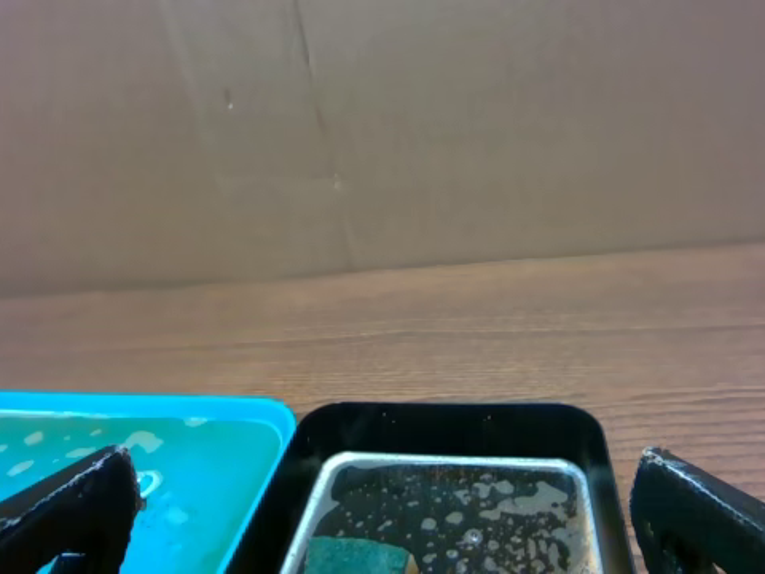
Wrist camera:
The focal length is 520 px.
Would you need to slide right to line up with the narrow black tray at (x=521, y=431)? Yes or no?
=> yes
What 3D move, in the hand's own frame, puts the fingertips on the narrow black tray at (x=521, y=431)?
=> right by 8.7 cm, down by 14.6 cm, forward by 18.4 cm
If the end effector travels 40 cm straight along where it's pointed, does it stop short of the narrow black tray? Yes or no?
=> no
